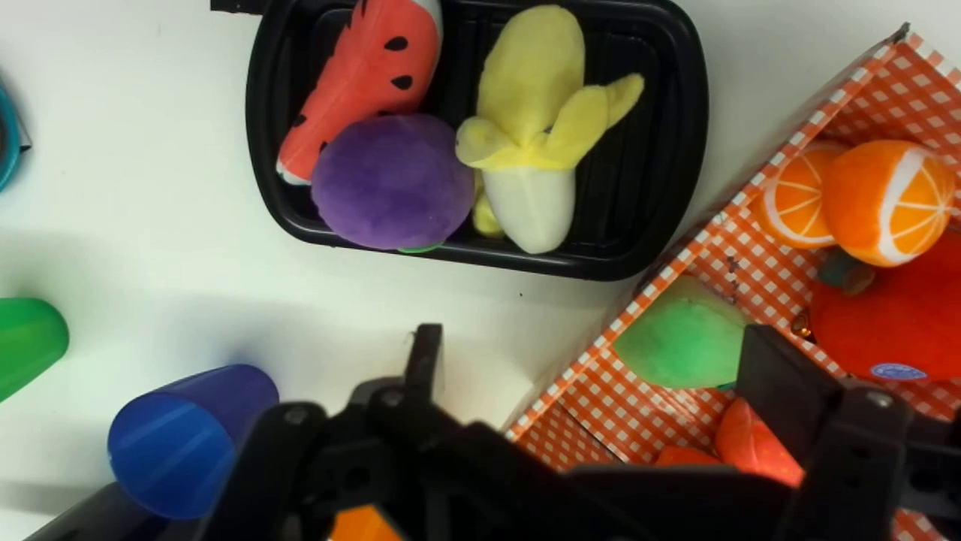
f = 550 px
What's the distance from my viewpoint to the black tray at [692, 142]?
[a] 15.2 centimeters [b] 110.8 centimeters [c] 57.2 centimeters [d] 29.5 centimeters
d
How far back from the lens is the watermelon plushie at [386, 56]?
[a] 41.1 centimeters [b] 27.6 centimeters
b
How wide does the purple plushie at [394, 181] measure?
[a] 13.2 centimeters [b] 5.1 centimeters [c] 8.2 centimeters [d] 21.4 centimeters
c
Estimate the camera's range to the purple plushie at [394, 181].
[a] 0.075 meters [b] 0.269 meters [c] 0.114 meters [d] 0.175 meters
b
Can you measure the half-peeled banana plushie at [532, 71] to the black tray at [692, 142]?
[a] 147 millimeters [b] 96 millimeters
b
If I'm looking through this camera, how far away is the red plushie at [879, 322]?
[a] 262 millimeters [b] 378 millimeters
a
